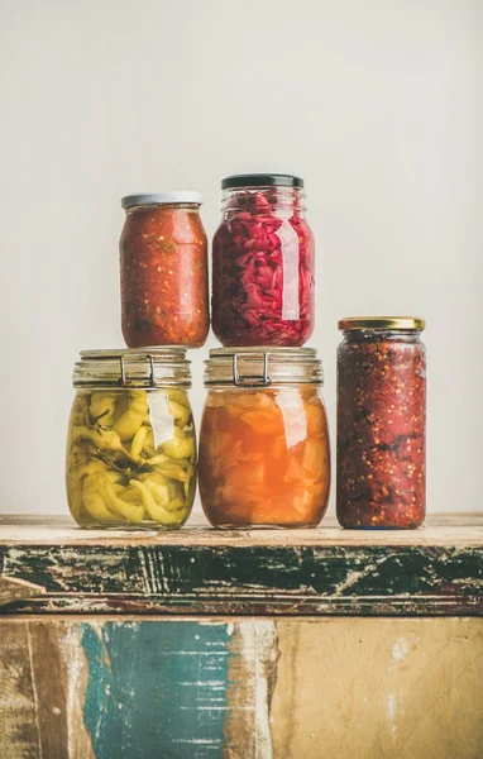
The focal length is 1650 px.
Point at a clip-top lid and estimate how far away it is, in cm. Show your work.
Location: (262, 367)
Edge pixels: (205, 367), (321, 366)
Size in pixels = √((321 - 205)² + (367 - 366)²) = 116 px
Physical size ≈ 9.1 cm
Distance = focal length × physical size / size in pixels = 1650 × 9.1 / 116 = 129.4 cm
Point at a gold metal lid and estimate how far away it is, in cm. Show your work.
Location: (382, 323)
Edge pixels: (339, 323), (425, 323)
Size in pixels = 425 - 339 = 86 px
Physical size ≈ 6.6 cm
Distance = focal length × physical size / size in pixels = 1650 × 6.6 / 86 = 126.6 cm
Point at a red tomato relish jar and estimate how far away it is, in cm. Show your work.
Location: (382, 423)
Edge pixels: (382, 319), (382, 526)
Size in pixels = 526 - 319 = 207 px
Physical size ≈ 16.1 cm
Distance = focal length × physical size / size in pixels = 1650 × 16.1 / 207 = 128.3 cm
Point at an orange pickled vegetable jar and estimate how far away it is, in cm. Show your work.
Location: (264, 439)
Edge pixels: (262, 348), (266, 526)
Size in pixels = √((266 - 262)² + (526 - 348)²) = 178 px
Physical size ≈ 13.8 cm
Distance = focal length × physical size / size in pixels = 1650 × 13.8 / 178 = 127.9 cm
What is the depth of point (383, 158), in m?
1.510
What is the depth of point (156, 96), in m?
1.509
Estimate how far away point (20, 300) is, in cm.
151.9
